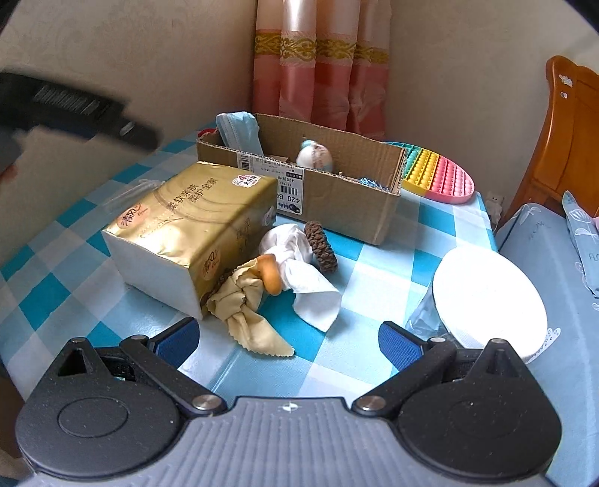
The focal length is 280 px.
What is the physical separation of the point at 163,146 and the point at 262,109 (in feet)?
0.985

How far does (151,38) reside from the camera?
0.302 m

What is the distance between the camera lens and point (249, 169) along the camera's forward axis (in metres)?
0.277

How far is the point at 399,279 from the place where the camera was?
251 mm

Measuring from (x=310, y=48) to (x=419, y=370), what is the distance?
580 millimetres

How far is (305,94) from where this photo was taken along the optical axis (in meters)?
0.518

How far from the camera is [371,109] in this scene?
2.811 ft

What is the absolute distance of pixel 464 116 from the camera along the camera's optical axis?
32.61 inches

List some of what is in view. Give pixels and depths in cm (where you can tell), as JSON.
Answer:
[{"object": "gold tissue pack", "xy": [187, 232], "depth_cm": 18.4}, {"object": "round pale toy", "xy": [315, 155], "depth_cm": 32.1}, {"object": "knotted white cloth", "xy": [300, 262], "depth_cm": 21.1}, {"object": "blue mask", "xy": [240, 129], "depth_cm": 30.8}, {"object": "knotted yellow cloth", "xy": [243, 300], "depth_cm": 19.4}, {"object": "orange ring", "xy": [270, 273]}]

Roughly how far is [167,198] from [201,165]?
0.066m

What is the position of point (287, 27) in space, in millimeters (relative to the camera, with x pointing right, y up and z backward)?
(-6, 460, -420)

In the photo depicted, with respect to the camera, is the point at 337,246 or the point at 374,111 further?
the point at 374,111

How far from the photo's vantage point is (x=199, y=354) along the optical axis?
18.3 cm

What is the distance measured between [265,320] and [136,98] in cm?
40.6

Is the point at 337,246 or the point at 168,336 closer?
the point at 168,336

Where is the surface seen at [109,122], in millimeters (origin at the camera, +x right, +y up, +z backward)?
(-87, 65, -102)

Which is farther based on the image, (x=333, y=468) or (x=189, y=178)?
(x=189, y=178)

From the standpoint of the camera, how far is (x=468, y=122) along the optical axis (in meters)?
0.836
